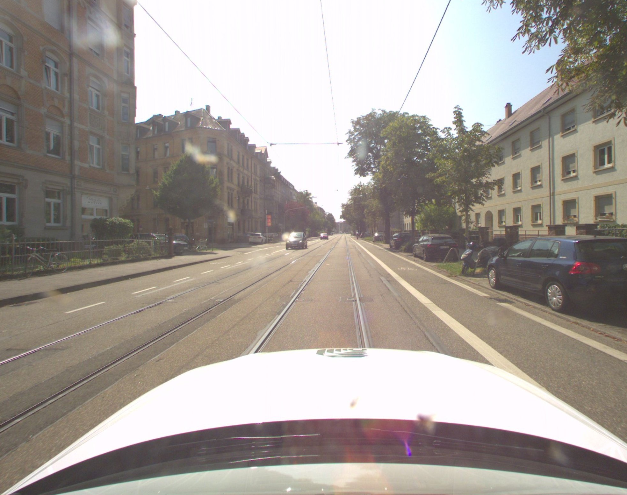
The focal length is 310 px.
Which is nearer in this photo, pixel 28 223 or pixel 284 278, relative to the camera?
pixel 284 278

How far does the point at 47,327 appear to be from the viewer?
5.77 metres

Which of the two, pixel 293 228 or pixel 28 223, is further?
pixel 293 228

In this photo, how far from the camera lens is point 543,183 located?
22010mm

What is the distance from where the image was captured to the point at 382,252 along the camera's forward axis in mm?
22997

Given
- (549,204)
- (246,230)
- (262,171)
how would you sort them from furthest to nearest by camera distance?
(262,171) > (246,230) > (549,204)

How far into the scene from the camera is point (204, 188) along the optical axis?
28.1 meters

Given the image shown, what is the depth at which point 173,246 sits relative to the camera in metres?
21.4

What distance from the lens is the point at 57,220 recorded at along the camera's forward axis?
1989 centimetres

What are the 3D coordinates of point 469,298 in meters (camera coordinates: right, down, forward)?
(3.79, 1.20, 7.26)

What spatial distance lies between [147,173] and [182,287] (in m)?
44.2

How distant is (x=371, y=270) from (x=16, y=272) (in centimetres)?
1227

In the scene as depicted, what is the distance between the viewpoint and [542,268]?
20.4 feet

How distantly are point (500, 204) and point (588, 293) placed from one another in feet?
89.4

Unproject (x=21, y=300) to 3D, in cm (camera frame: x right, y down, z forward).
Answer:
(-732, 128, 851)

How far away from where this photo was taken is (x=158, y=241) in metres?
18.7

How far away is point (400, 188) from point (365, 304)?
647 inches

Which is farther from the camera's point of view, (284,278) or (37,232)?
(37,232)

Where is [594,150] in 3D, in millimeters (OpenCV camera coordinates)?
(17034, -5811, 17139)

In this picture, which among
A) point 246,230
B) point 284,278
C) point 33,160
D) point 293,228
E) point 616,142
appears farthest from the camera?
point 293,228

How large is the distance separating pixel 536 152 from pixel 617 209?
8784 millimetres

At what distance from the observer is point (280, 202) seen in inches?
3029

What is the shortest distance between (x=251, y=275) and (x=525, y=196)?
79.8 feet
